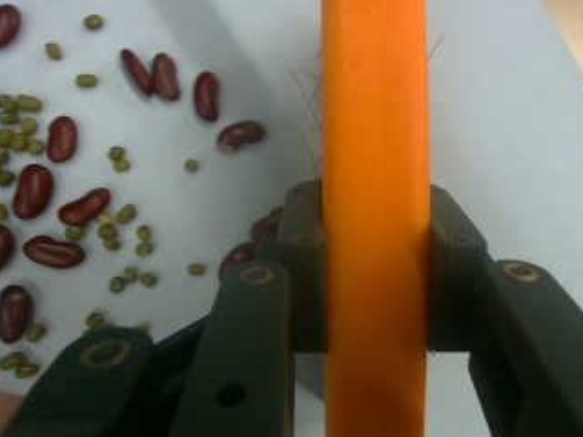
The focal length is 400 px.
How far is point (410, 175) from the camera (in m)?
0.07
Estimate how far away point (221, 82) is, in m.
0.14
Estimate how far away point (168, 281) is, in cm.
13.0
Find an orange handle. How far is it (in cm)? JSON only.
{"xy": [374, 31], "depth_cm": 6.6}
